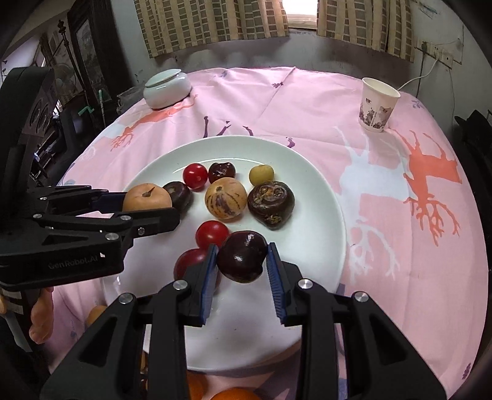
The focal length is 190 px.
[request] 10 mm of clearance, enough for the dark purple plum? Write 1 for yes and 0 for no.
[reply] 0
[request] Estimate the distance from the camera to the dark purple plum.
[reply] approximately 102 mm
